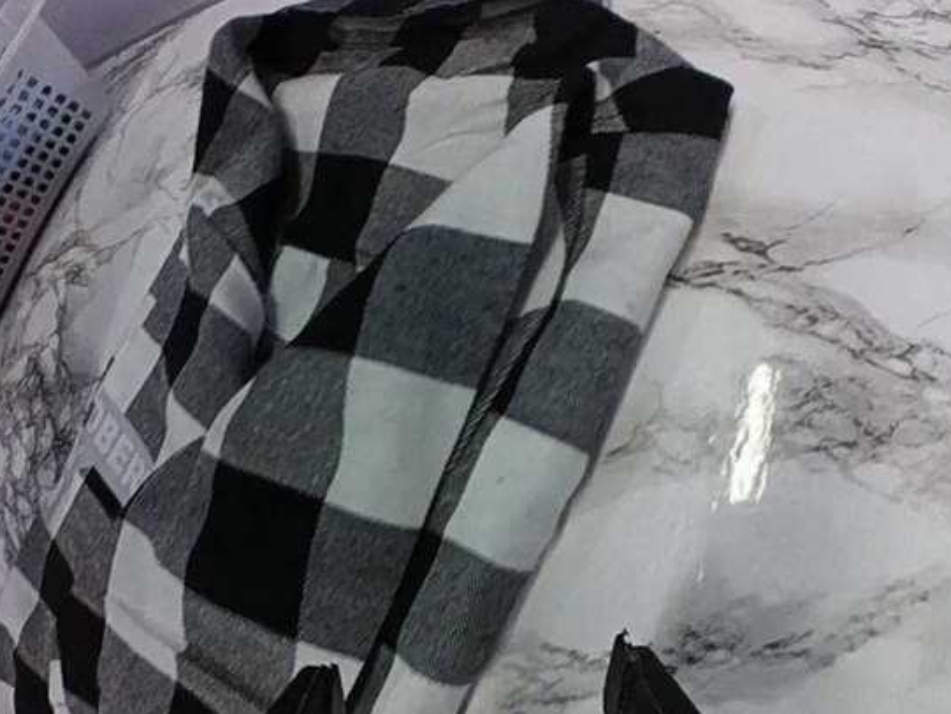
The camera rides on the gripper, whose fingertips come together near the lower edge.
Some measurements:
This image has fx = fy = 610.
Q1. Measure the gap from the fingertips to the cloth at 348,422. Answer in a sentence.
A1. I'd put it at 79 mm.

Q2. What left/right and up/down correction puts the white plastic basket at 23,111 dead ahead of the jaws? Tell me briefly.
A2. 287 mm to the left and 120 mm up.

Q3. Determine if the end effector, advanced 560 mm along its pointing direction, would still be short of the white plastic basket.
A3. no

